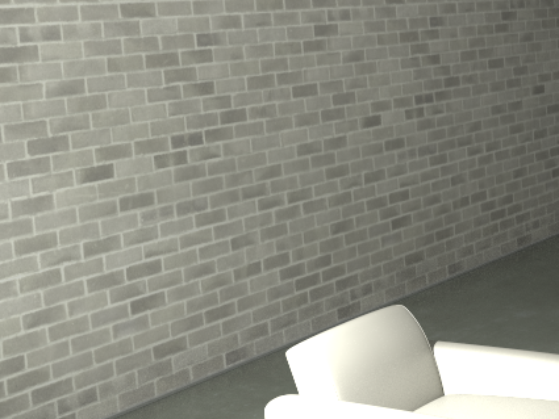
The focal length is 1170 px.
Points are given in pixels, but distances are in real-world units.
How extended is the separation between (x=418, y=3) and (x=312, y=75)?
1353mm

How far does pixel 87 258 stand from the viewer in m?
5.60

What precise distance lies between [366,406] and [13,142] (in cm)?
221

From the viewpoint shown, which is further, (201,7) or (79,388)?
(201,7)

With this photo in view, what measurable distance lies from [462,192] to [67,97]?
3.81m

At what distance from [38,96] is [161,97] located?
0.82 m

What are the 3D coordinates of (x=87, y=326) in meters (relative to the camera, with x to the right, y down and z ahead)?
(-0.93, 0.56, 5.62)

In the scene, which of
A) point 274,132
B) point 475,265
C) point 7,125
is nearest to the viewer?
point 7,125

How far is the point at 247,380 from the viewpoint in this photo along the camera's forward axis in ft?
20.4

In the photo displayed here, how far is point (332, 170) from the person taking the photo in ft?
23.6

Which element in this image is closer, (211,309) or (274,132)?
(211,309)

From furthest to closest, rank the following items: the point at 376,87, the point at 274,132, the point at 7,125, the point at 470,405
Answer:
the point at 376,87 → the point at 274,132 → the point at 7,125 → the point at 470,405

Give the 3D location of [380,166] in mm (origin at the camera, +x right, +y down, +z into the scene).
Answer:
(655, -284, 7619)

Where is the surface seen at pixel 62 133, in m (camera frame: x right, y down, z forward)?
(-1.03, -0.36, 5.45)

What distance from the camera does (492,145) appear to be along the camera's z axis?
347 inches

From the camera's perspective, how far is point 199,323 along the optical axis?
20.5ft

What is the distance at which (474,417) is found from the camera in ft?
13.5

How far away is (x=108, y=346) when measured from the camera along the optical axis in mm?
5728

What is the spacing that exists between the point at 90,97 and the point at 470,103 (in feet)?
12.3

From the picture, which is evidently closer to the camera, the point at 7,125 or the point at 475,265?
the point at 7,125

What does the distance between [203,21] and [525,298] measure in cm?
286

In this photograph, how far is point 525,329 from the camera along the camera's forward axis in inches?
269

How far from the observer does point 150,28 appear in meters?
5.91
